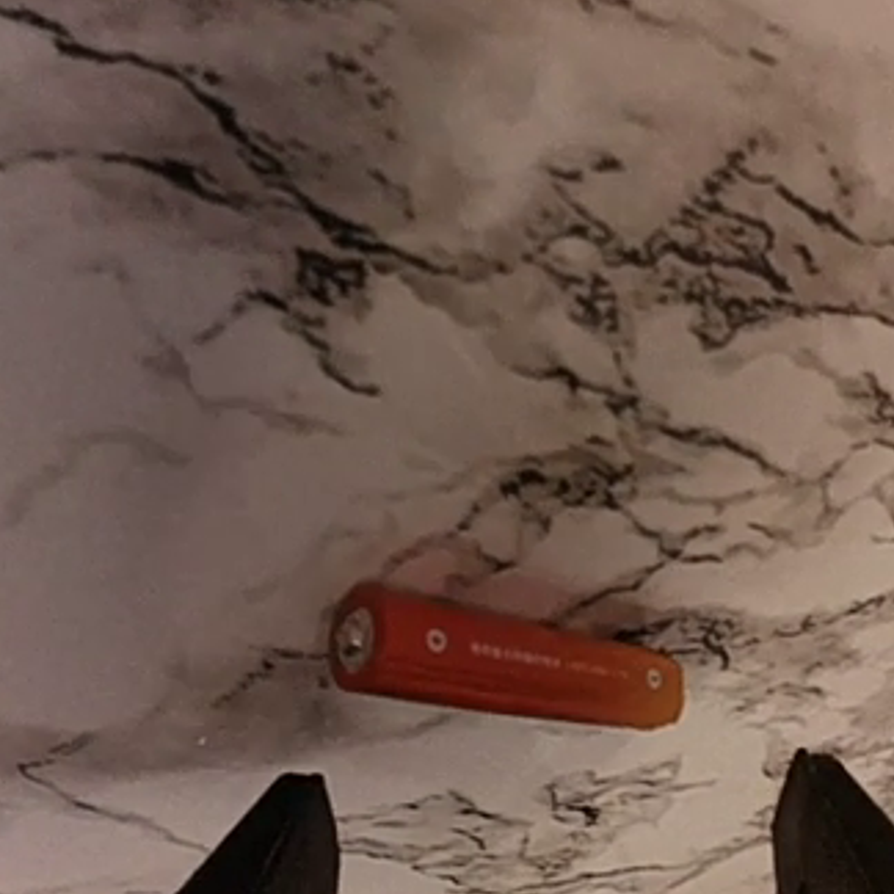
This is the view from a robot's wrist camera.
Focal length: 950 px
The orange-red battery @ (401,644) is located 0.028 meters from the end effector's fingertips.
